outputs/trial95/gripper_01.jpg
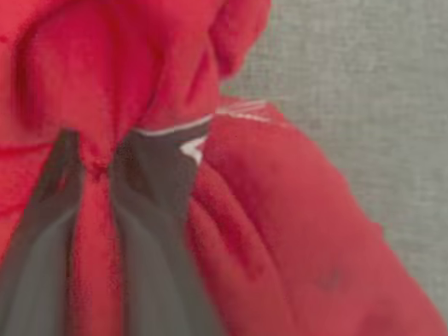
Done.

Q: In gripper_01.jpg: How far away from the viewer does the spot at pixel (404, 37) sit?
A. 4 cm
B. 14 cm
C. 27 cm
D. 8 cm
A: B
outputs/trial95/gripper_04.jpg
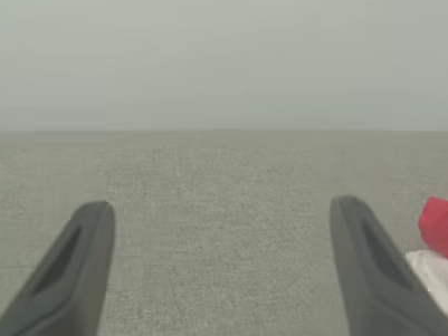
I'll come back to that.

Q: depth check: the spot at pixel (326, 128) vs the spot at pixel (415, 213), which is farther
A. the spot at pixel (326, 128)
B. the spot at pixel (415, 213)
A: A
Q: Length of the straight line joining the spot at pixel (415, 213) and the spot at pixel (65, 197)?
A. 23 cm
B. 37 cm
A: A
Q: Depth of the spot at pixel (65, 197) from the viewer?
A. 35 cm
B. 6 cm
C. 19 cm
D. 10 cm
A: A
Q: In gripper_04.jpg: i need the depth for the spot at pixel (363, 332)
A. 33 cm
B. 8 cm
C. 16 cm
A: B
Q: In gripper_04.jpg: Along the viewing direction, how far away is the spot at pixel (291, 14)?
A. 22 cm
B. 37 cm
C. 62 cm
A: C
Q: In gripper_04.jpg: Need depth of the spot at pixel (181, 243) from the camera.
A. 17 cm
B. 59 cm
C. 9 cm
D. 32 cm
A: D
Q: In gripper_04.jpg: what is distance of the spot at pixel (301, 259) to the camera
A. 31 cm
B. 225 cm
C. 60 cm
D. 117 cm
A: A
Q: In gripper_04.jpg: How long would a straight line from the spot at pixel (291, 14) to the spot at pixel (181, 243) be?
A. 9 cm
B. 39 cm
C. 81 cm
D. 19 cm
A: B
